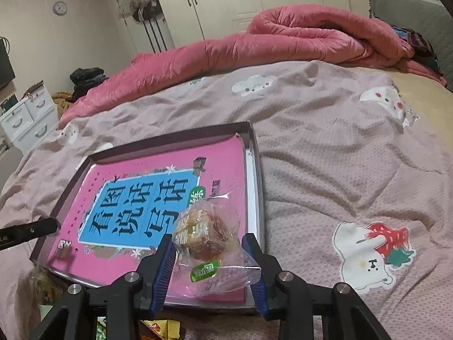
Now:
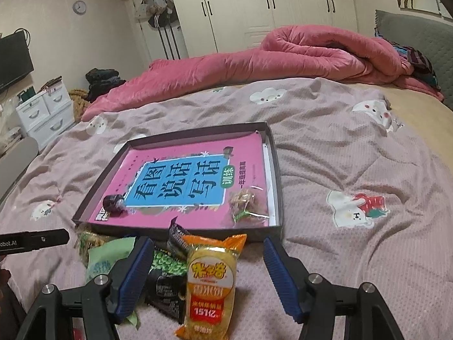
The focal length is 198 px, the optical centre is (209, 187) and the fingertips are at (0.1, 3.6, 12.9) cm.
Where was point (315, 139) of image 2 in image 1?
[317, 144]
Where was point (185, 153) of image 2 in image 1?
[148, 168]
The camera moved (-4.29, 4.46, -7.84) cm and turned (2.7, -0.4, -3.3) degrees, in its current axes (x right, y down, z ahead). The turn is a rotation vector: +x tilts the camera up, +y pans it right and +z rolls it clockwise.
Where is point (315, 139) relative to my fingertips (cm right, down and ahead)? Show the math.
Same point in image 1: (317, 144)
Lens distortion: too large to triangulate
Depth: about 28.5 cm
Right of the camera: about 17.4 cm
Down from the camera: about -7.9 cm
From the fingertips = (right, down, depth) - fingertips = (17.4, -7.9, 28.5) - (0.1, 3.6, 12.9) = (17.3, -11.5, 15.6) cm
Would closing now pinch that exact spot? no
